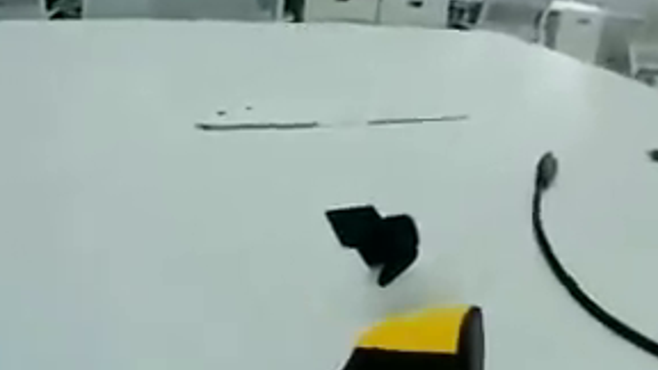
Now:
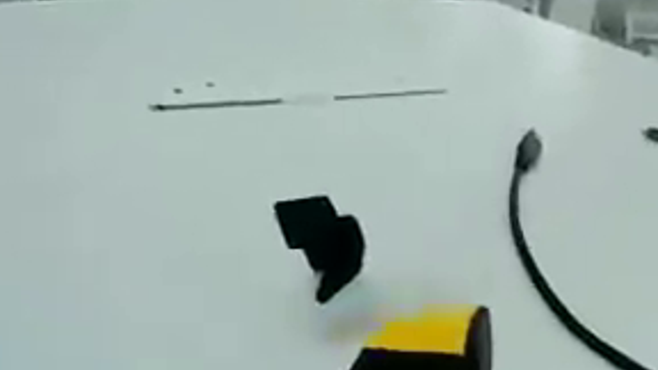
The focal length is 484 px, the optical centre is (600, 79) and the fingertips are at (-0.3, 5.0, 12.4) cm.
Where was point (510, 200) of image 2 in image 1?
[533, 212]
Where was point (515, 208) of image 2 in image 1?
[538, 219]
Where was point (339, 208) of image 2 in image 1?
[383, 215]
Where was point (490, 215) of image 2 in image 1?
[517, 224]
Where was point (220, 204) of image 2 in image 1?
[261, 217]
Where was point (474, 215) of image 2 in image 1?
[502, 223]
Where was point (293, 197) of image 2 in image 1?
[342, 207]
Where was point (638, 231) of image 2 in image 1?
[650, 240]
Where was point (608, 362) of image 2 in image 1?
[643, 350]
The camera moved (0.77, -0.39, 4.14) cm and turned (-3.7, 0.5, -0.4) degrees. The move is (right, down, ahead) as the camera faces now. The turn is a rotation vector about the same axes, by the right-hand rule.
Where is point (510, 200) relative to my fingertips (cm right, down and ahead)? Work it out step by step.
Match in image 1: (533, 212)
Lens distortion: small
Corrected for the turn = (533, 212) rotated by (3.7, -0.5, 0.4) degrees = (529, 179)
Shift in y = 179 - 200 = -21 px
Pixels from centre = 179 - 79 = 100 px
Depth = (focal length · move down - pixels from centre · move ahead) / shift = (484 · (-0.39) - 100 · 4.14) / (-21) = (-188.76 - 414) / (-21) = -602.76 / (-21) = 28.7 cm
Right of the camera ≈ -5.6 cm
Down from the camera ≈ 7.4 cm
Offset = (right, down, depth) - fingertips = (-5.6, 7.4, 28.7) - (-0.3, 5.0, 12.4) = (-5.3, 2.4, 16.3) cm
Would closing now pinch that exact spot? no
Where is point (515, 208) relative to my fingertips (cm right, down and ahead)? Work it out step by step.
Match in image 1: (538, 219)
Lens distortion: small
Corrected for the turn = (538, 219) rotated by (3.7, -0.5, 0.4) degrees = (534, 185)
Shift in y = 185 - 208 = -23 px
Pixels from centre = 185 - 79 = 106 px
Depth = (focal length · move down - pixels from centre · move ahead) / shift = (484 · (-0.39) - 106 · 4.14) / (-23) = (-188.76 - 438.84) / (-23) = -627.6 / (-23) = 27.3 cm
Right of the camera ≈ -5.0 cm
Down from the camera ≈ 7.6 cm
Offset = (right, down, depth) - fingertips = (-5.0, 7.6, 27.3) - (-0.3, 5.0, 12.4) = (-4.7, 2.6, 14.9) cm
Would closing now pinch that exact spot? no
